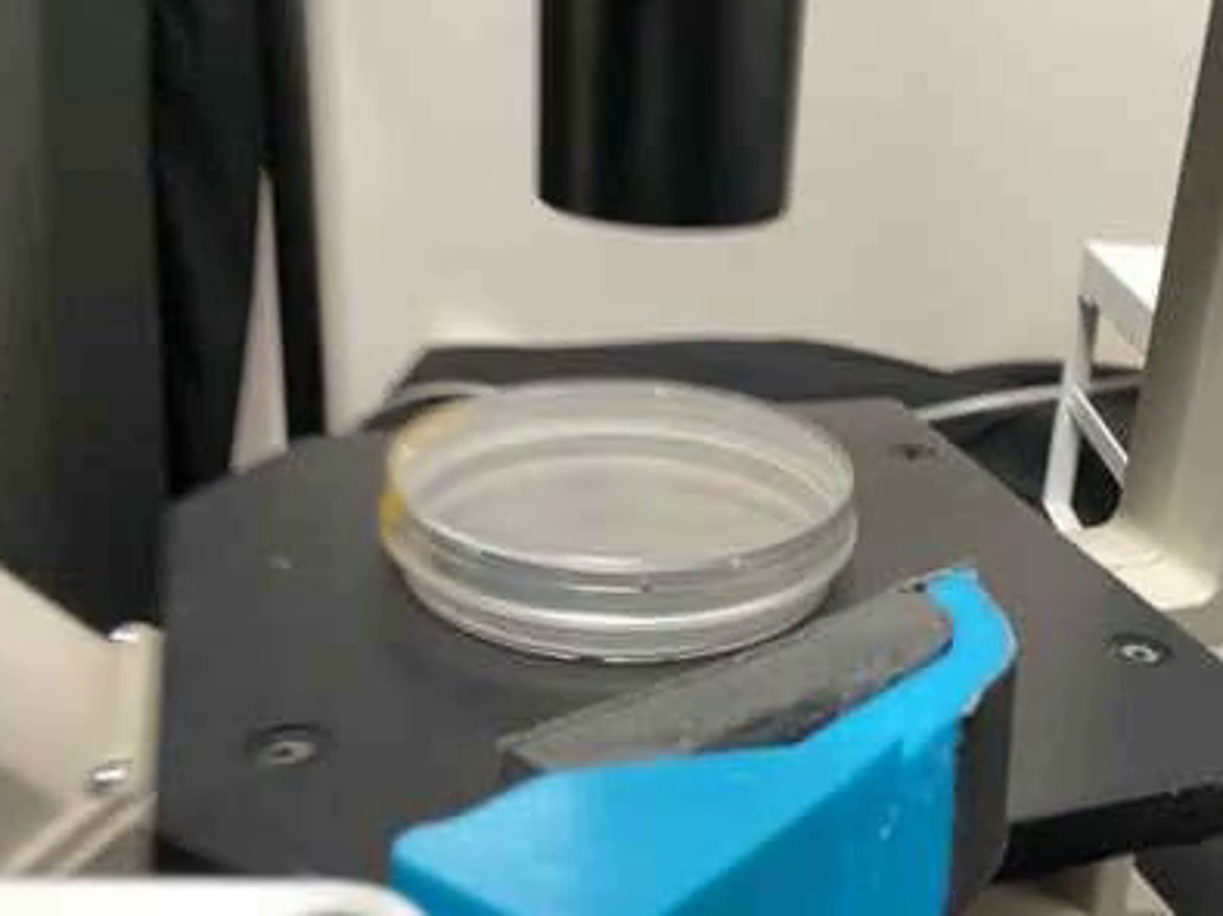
The span of the petri dish near [622, 520] from edge to edge is 0.09 m.
The petri dish near [622, 520] is at a depth of 0.26 m.
